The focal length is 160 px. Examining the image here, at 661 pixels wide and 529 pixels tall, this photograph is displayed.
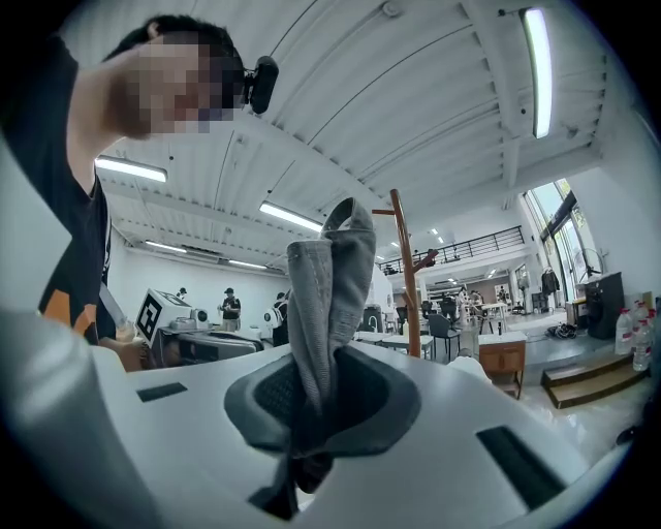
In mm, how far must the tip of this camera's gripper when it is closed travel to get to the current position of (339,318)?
25

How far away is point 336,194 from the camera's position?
97.41 inches

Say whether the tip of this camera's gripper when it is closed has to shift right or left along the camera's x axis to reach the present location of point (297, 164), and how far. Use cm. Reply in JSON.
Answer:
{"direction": "left", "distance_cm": 43.3}

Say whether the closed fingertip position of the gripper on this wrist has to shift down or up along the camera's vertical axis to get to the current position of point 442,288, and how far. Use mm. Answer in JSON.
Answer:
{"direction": "down", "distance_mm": 704}

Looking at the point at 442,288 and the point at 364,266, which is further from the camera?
the point at 442,288

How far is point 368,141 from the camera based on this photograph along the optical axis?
1546 mm

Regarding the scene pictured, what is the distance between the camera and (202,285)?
4.116 metres

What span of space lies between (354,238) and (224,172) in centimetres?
258.3

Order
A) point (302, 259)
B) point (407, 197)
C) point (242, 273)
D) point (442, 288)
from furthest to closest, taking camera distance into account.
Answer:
point (242, 273)
point (442, 288)
point (407, 197)
point (302, 259)

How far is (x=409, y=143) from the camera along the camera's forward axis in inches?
59.99

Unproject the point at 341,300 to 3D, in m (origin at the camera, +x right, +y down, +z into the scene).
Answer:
(0.006, 0.023, 0.096)

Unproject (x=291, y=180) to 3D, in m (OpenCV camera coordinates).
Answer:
(-0.584, -1.229, 2.100)

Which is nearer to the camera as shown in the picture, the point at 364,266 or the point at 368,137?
the point at 364,266

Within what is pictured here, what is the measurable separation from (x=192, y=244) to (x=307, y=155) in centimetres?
428.4

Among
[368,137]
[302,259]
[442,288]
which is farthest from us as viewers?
[442,288]

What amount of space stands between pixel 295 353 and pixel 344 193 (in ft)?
8.761

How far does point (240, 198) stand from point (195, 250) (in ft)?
10.475

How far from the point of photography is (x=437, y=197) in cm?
249.7

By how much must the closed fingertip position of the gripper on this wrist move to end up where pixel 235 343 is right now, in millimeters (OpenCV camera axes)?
(-107, 43, 51)

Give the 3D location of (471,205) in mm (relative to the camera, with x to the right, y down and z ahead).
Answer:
(2918, -1221, 2485)

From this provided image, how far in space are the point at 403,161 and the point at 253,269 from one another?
17.099 ft

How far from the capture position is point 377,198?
2.483m

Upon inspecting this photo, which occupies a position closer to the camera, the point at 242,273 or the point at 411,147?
the point at 411,147

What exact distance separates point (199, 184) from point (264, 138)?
147.5cm

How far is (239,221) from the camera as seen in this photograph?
9.665 ft

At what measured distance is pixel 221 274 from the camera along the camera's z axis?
4511 millimetres

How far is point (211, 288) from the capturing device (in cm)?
424.9
